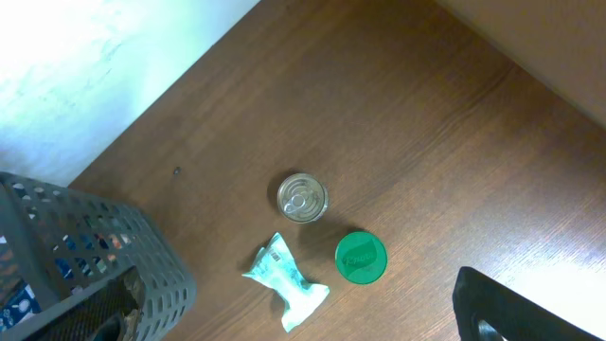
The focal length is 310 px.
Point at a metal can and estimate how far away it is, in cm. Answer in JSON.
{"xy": [301, 190], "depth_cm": 47.3}
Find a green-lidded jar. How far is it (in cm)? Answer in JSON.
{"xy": [361, 255], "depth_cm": 38.8}
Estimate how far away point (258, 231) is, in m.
0.508
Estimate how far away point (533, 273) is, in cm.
41.4
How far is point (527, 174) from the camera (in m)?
0.436
